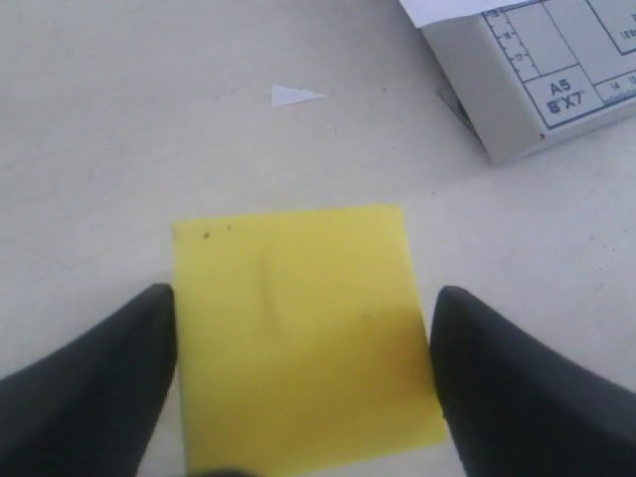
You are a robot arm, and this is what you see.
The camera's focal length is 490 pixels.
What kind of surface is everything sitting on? It's a plain, flat, light-coloured surface with a few faint marks.
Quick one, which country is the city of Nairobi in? Nairobi is in Kenya.
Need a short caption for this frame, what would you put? Yellow square between dark gripper fingers
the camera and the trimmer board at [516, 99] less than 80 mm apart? Nope.
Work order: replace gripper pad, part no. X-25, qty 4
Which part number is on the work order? The part number is X-25.
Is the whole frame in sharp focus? No, the image is soft overall and the dark shapes at the bottom edge are especially blurry.
